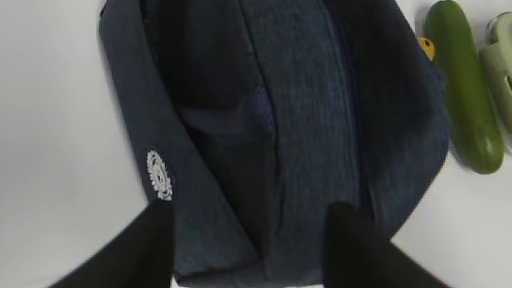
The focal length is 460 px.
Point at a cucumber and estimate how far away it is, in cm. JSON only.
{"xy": [474, 129], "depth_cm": 38.3}
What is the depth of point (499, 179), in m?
0.397
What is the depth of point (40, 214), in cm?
28.9
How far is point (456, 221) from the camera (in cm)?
36.7
